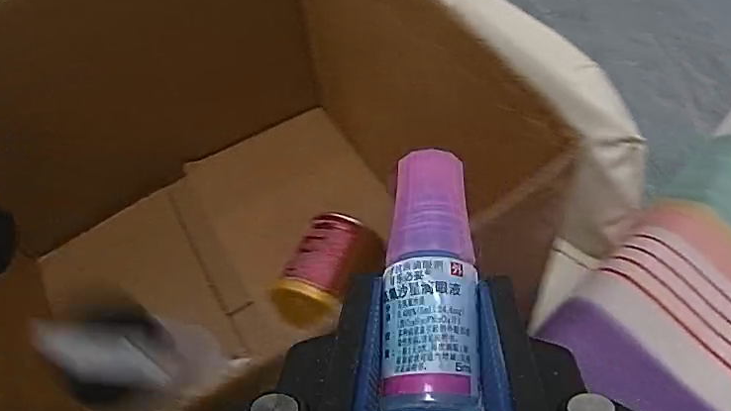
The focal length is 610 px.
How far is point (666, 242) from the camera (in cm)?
37.1
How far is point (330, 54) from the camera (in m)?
0.440
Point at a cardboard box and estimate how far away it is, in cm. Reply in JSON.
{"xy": [233, 72], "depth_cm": 44.2}
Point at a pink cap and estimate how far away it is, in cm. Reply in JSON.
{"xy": [431, 197], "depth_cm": 13.2}
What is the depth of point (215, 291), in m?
0.410
